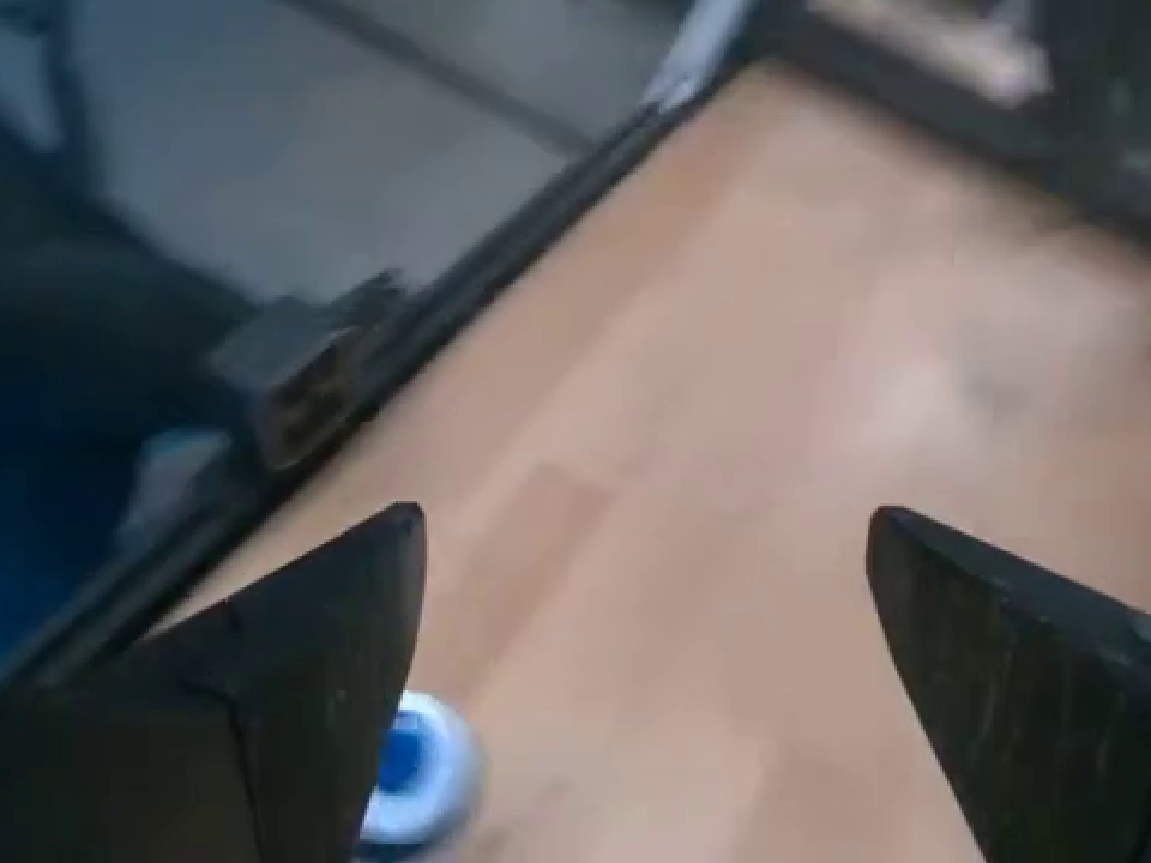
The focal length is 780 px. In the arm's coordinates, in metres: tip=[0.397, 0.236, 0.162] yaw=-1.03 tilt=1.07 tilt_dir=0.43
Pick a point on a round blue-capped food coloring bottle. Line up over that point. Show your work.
Round blue-capped food coloring bottle: at (423, 799)
Where the gripper would land: (499, 833)
Gap right in the picture ≈ -0.025 m
Gap up in the picture ≈ -0.015 m (as if seen from straight overhead; perspective puts the point's pixel above the landing spot)
Picture right, in the arm's axes = (cos(yaw), sin(yaw)) = (cos(-1.03), sin(-1.03)) = (0.515, -0.857)
Picture up, in the arm's axes = (-sin(yaw), cos(yaw)) = (0.857, 0.515)
Move = gap right × picture right + gap up × picture up = -0.025 × (0.515, -0.857) + (-0.015) × (0.857, 0.515) = (-0.026, 0.014) m
Target = tip + move = (0.397, 0.236) + (-0.026, 0.014) = (0.371, 0.250) m
Length of the move = √((-0.026)² + 0.014²) = 0.030 m
Lined up before moving (within 0.02 m)? 0.030 ≥ 0.02, so no
